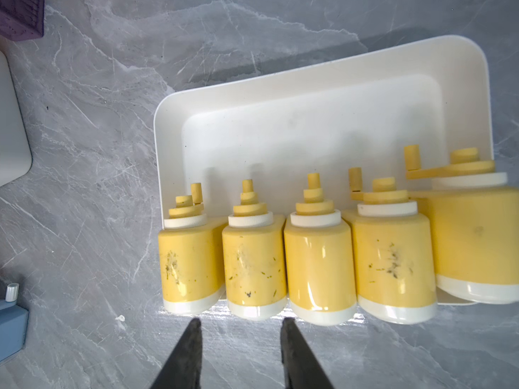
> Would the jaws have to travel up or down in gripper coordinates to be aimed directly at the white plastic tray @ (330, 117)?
up
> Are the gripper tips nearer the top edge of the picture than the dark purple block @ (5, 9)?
no
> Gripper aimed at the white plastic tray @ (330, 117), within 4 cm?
no
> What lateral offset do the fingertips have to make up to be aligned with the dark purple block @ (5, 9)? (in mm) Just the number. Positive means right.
-283
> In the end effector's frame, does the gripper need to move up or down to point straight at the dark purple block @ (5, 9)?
up
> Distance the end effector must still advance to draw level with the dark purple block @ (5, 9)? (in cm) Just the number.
27.7
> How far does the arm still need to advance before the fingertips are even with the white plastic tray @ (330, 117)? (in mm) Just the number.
177
